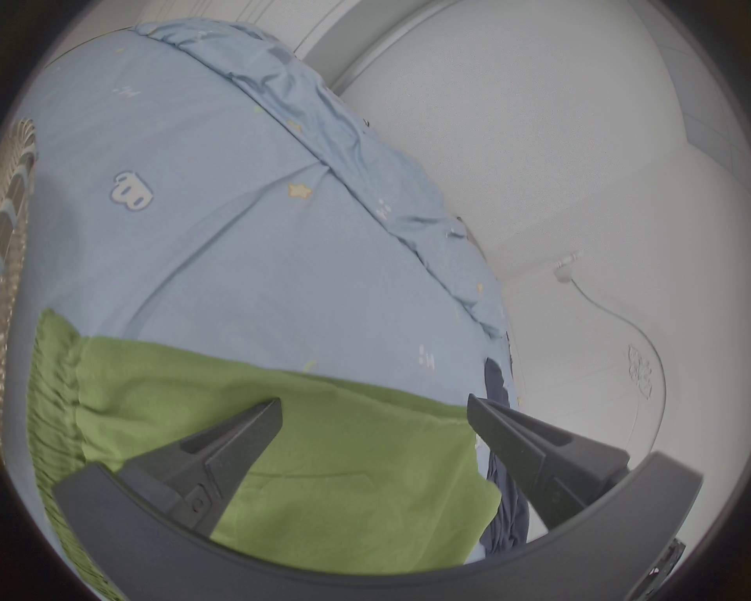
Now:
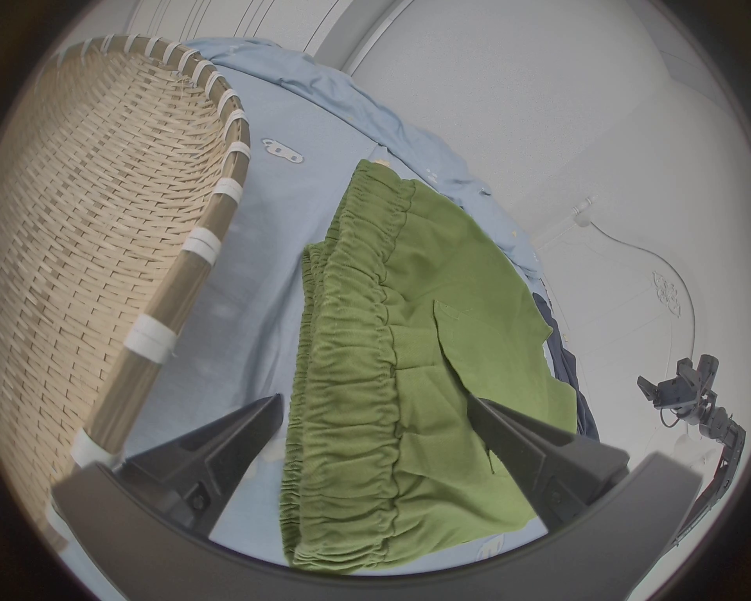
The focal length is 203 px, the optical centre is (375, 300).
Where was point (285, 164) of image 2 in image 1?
[120, 215]
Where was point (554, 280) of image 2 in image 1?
[520, 333]
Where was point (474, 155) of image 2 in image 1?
[463, 188]
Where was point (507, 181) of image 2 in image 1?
[492, 220]
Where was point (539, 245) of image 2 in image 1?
[512, 293]
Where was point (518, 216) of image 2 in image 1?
[497, 258]
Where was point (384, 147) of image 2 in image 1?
[325, 166]
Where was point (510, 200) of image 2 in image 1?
[492, 240]
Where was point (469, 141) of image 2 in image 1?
[460, 172]
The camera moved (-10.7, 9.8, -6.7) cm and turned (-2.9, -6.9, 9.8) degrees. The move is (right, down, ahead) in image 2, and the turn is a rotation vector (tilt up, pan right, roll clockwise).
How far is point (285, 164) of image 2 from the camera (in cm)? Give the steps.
Match in image 1: (120, 215)
Lens distortion: too large to triangulate
Estimated depth ≈ 16.6 cm
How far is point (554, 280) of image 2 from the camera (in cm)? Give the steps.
Match in image 1: (520, 333)
Lens distortion: too large to triangulate
Estimated depth ≈ 87.4 cm
